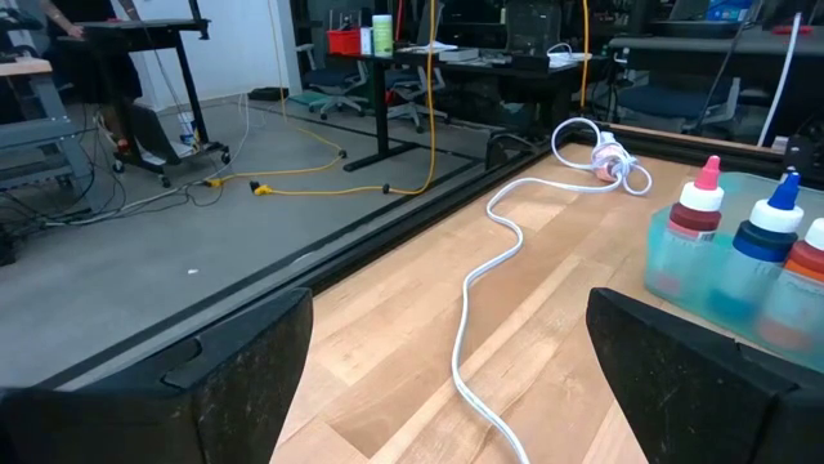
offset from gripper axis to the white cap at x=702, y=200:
20.9cm to the right, 2.6cm down
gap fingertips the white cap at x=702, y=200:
29.9cm
